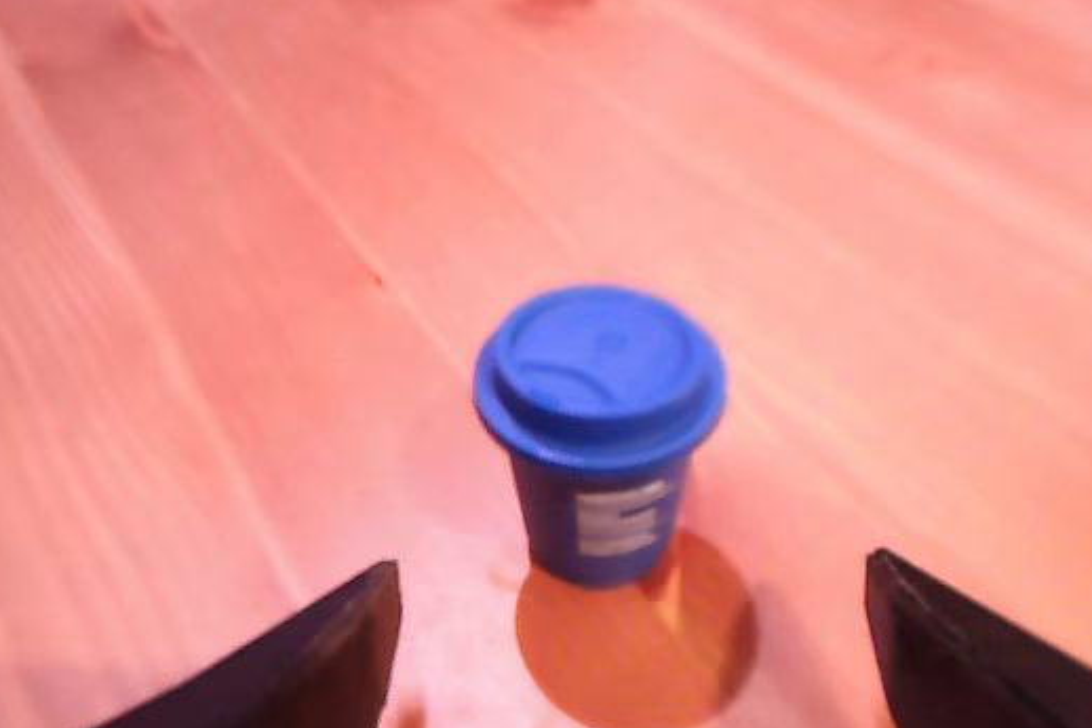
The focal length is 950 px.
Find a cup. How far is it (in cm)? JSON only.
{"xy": [599, 385], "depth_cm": 12.7}
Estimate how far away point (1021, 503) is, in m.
0.17
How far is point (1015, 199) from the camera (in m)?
0.24
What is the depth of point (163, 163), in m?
0.25
